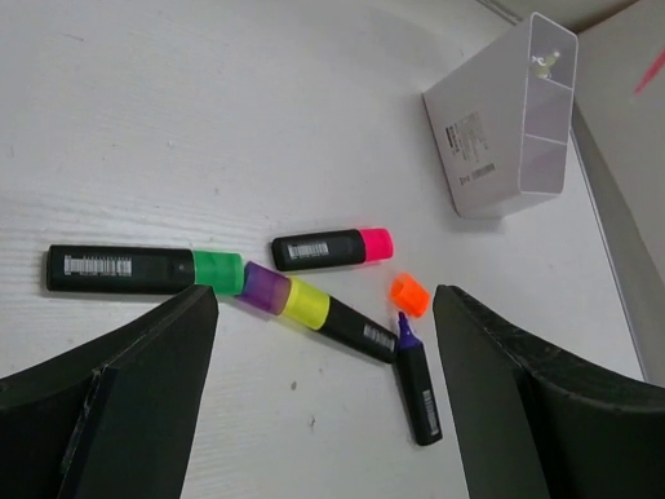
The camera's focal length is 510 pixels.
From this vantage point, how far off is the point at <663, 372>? 72.3cm
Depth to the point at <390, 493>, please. 34.7cm
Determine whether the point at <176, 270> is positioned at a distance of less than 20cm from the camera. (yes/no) no
